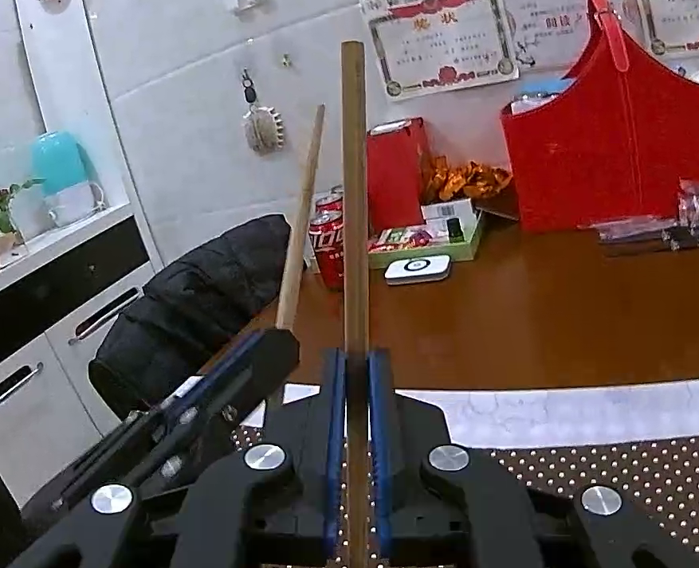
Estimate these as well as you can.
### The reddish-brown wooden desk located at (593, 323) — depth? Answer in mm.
about 511mm

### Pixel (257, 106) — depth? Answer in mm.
about 1088mm

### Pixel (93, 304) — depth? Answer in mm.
about 1227mm

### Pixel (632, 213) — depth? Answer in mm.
about 694mm

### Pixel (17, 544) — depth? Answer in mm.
about 112mm

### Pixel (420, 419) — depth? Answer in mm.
about 94mm

